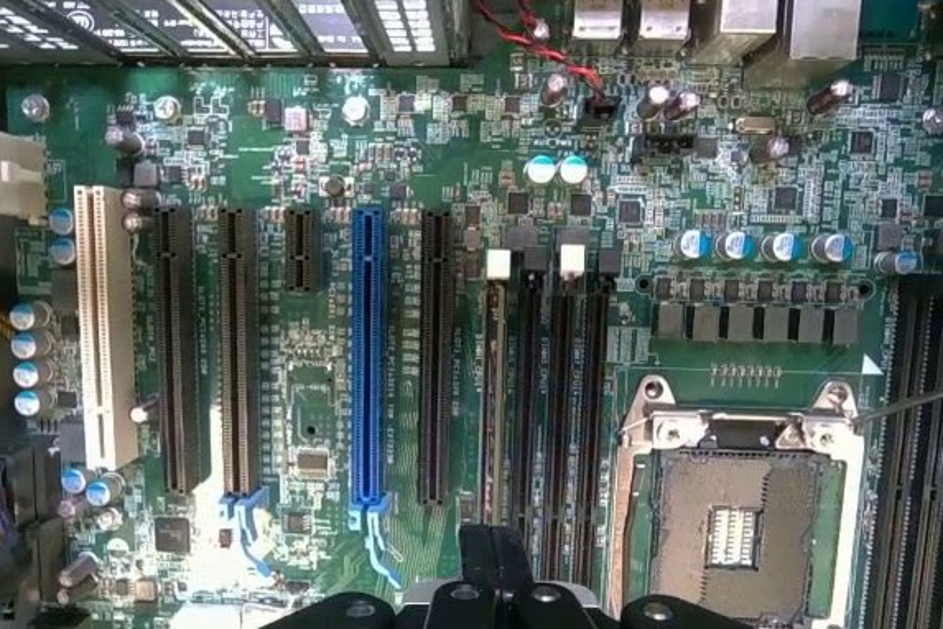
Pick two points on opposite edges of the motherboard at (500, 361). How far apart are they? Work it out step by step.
Physical span ≈ 26.7 cm
Edges: (37, 380), (892, 345)
Span in the image = √((892 - 37)² + (380 - 345)²) = 856 px
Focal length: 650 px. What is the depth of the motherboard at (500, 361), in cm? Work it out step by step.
Depth = focal length × physical span / span in the image = 650 × 26.7 / 856 = 20.3 cm
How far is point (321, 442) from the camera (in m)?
0.209
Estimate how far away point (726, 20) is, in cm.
16.2
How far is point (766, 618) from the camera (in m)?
0.206
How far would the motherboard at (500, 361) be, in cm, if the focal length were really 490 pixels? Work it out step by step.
Depth = focal length × physical span / span in the image = 490 × 26.7 / 856 = 15.3 cm
